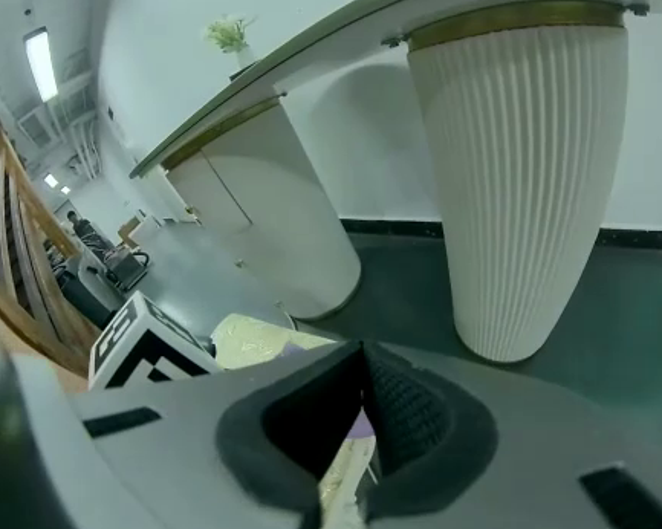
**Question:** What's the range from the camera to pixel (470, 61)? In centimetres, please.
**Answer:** I'd estimate 13.5 cm.

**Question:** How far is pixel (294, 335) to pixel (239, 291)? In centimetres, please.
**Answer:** The distance is about 117.2 cm.

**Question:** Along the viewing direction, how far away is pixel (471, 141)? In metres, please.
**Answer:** I'd say 0.197 m.

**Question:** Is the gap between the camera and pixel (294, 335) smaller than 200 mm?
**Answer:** No.

